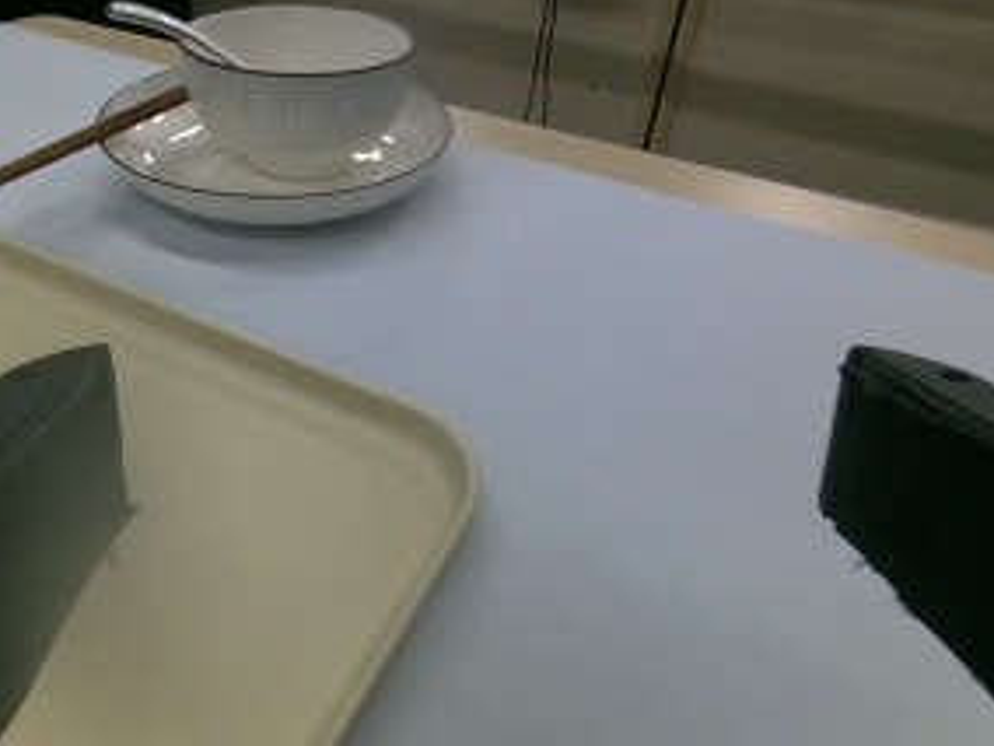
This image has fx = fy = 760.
Q: How wide must the gripper open to fit around the white bowl at (295, 106)?
1. 10.2 centimeters
2. 19.1 centimeters
3. 66.3 centimeters
4. 35.6 centimeters
A: 1
Q: distance camera the white plate at (281, 201)
1. 55.6 centimeters
2. 33.6 centimeters
A: 2
Q: Depth reading at the brown chopstick at (110, 124)?
1. 36.8 centimeters
2. 197.0 centimeters
3. 112.6 centimeters
4. 64.4 centimeters
A: 1
